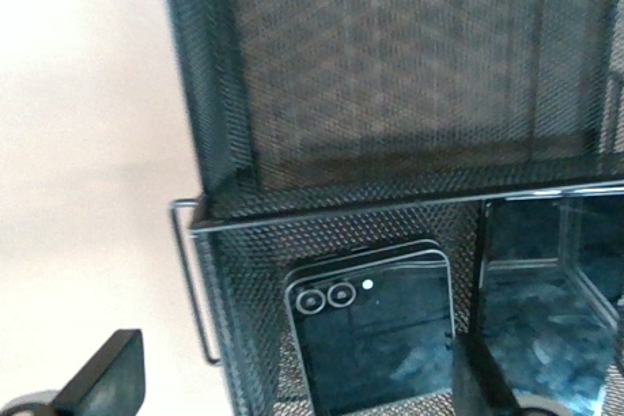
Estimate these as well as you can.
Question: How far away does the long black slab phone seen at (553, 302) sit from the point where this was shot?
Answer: approximately 240 mm

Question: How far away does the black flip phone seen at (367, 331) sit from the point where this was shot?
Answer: approximately 233 mm

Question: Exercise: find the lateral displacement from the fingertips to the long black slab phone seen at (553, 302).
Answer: right 111 mm

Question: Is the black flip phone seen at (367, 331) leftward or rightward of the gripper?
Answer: right

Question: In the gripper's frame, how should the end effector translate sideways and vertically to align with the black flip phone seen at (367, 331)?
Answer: right 25 mm and down 26 mm

